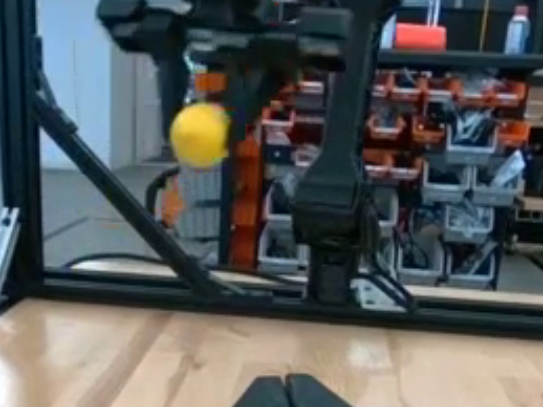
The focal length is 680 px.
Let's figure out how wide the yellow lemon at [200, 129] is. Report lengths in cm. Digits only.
3.9
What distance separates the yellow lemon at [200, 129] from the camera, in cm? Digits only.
46.2
